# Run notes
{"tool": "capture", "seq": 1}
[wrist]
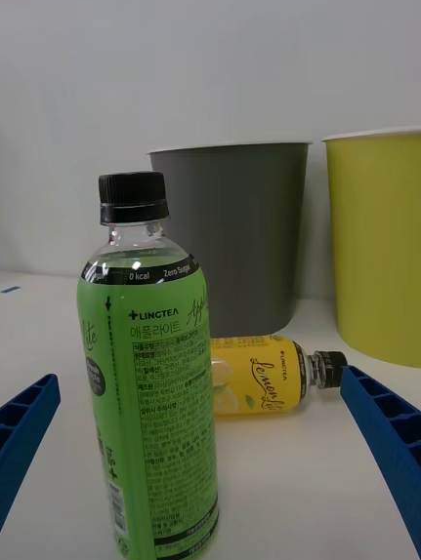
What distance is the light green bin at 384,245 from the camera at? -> approx. 14.5 inches
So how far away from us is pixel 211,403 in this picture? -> approx. 7.9 inches
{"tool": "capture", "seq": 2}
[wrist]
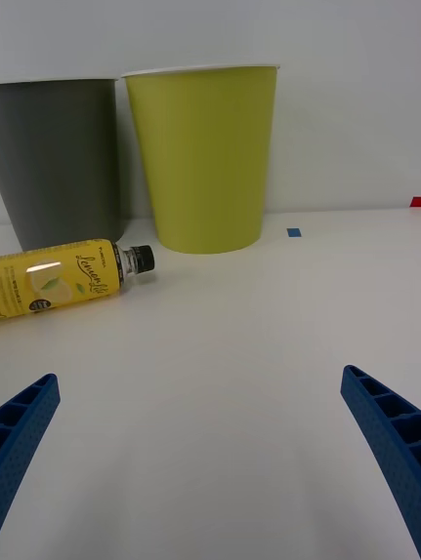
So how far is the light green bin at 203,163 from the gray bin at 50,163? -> approx. 7.7 inches
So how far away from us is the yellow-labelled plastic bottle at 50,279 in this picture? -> approx. 15.0 inches
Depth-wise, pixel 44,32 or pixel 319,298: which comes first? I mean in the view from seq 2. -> pixel 319,298
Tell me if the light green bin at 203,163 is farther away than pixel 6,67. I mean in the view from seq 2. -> no
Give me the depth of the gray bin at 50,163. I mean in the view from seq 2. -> approx. 18.7 inches
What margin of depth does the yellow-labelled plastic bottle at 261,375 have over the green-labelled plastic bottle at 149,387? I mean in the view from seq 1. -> approx. 5.4 inches
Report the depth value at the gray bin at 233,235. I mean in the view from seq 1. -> approx. 16.7 inches
